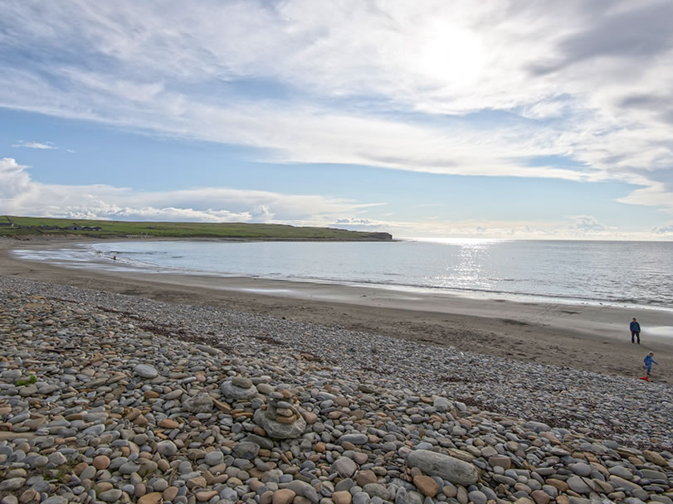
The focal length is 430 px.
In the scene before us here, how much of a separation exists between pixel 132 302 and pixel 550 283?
5335 centimetres

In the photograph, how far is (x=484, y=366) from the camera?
16875 millimetres

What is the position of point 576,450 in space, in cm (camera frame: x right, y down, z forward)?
(438, 365, 807)

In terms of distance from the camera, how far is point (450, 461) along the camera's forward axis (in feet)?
22.7

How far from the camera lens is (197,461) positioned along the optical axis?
6714mm

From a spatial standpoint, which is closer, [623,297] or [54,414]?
[54,414]

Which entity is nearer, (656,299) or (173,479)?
(173,479)

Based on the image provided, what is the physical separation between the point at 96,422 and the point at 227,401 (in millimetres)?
2282

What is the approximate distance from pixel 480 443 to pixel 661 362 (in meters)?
19.3

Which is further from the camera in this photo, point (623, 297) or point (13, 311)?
point (623, 297)

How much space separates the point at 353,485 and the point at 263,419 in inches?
78.3

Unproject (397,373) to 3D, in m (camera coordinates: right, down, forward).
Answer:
(2.04, 4.14, 14.76)

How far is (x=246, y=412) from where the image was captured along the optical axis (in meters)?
8.05

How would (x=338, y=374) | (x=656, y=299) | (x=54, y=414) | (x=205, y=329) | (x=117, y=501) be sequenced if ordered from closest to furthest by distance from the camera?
(x=117, y=501) < (x=54, y=414) < (x=338, y=374) < (x=205, y=329) < (x=656, y=299)

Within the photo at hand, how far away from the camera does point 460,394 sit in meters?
11.9

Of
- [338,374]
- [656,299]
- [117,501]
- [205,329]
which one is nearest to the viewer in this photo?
[117,501]

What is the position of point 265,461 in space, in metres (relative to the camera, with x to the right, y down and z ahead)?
(-1.15, 3.38, 6.91)

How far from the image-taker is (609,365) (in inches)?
813

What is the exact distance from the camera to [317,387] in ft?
32.5

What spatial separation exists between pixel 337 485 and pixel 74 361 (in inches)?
264

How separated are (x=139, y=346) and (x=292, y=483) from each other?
264 inches

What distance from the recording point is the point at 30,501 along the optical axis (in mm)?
5193

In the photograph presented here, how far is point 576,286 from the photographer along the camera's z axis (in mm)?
57551
